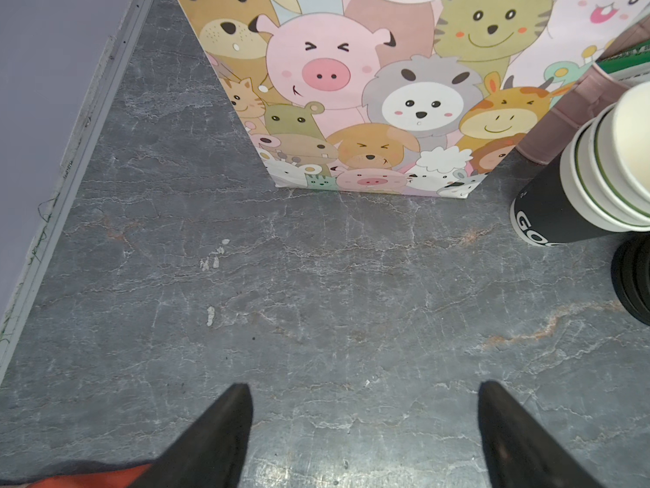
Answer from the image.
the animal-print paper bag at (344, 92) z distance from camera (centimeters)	17.5
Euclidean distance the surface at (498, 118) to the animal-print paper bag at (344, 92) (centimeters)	10.5
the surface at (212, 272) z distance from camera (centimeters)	30.8
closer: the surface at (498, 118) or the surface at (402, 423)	surface at (498, 118)
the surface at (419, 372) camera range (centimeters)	27.3
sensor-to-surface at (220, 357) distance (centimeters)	29.0
